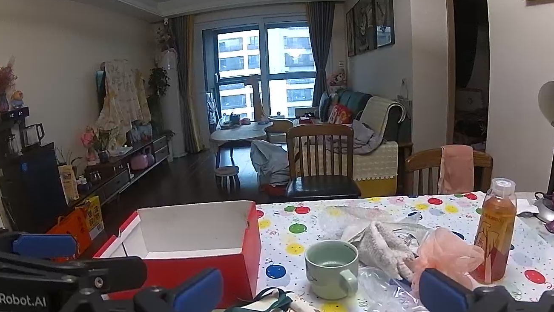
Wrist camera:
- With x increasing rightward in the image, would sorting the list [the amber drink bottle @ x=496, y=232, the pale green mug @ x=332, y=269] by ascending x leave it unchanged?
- No.
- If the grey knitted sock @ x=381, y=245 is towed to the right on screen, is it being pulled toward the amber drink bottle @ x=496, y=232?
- Yes.
